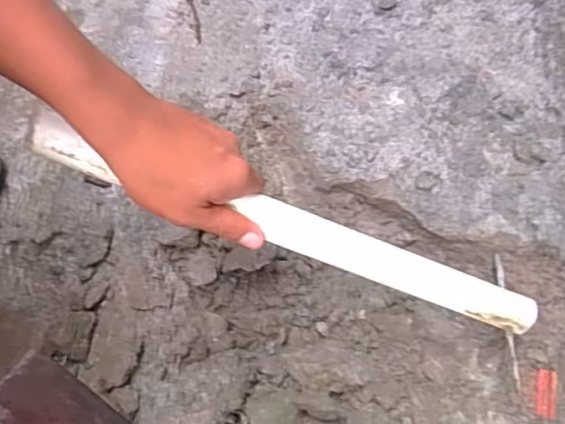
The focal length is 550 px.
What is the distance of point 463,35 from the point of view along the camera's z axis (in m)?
0.622

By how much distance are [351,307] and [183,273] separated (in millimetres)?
161

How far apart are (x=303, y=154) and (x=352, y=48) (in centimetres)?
14.0

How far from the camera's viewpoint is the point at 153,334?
0.494m

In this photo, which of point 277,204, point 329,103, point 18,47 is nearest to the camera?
point 18,47

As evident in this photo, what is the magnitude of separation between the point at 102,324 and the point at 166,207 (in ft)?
0.637

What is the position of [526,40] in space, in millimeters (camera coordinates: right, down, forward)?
(279, -197, 629)

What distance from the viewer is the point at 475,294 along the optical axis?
0.459 meters

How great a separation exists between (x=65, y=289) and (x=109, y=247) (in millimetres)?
55

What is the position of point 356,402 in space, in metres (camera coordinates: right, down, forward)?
(0.065, 0.166, 0.477)

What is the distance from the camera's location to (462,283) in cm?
45.8

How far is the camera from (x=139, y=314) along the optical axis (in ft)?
1.654

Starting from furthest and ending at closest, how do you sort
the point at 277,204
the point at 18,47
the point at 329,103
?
the point at 329,103, the point at 277,204, the point at 18,47

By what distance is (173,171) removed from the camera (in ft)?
1.147

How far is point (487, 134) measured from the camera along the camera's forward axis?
22.16 inches

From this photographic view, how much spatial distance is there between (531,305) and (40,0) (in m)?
0.434

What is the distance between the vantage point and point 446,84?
55.8cm

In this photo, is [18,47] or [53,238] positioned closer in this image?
[18,47]

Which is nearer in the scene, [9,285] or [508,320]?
[508,320]

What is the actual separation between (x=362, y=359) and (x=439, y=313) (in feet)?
0.316

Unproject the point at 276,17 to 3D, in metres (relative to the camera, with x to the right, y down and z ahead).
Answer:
(-0.007, -0.237, 0.665)

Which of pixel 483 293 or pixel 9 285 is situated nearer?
pixel 483 293

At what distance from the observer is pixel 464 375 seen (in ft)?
1.634
